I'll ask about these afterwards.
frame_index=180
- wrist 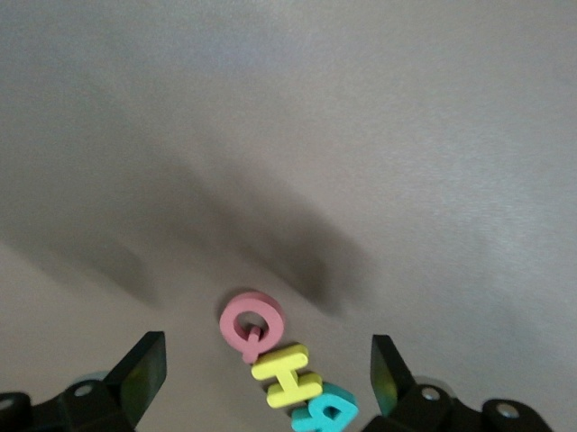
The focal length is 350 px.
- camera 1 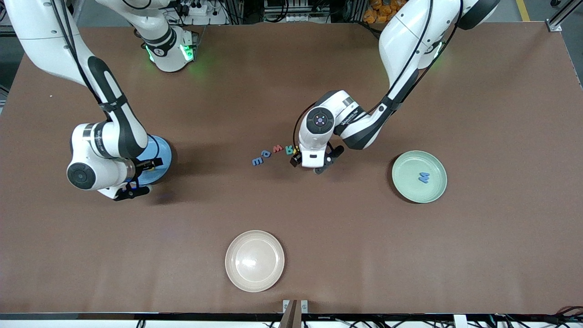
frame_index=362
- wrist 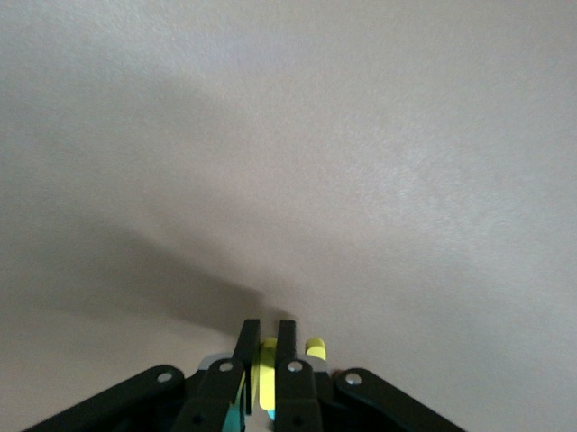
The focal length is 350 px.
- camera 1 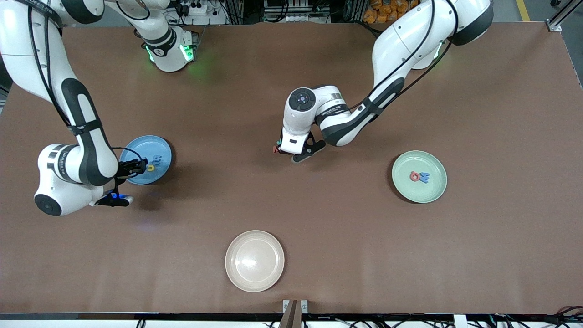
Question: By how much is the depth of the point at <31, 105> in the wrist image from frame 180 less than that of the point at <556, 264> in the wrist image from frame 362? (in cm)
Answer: 2.6cm

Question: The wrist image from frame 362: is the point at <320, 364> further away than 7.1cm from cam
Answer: yes

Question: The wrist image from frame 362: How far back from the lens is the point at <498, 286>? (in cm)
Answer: 18.4cm

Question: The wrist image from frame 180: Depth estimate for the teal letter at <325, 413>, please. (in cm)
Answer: 19.2cm

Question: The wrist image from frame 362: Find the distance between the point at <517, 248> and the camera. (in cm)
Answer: 18.1cm

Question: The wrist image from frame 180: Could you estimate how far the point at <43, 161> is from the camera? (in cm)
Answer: 16.5cm

